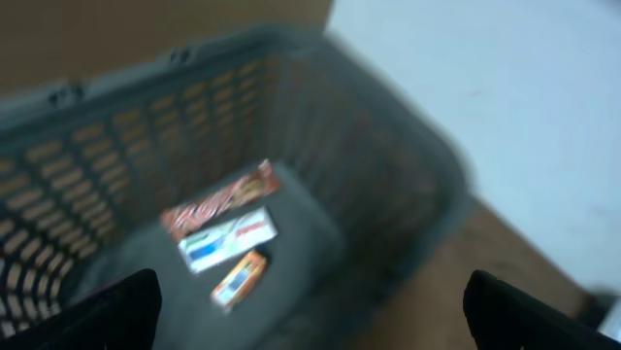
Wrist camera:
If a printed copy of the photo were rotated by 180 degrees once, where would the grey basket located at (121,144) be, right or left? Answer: right
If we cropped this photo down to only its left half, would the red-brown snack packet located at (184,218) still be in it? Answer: yes
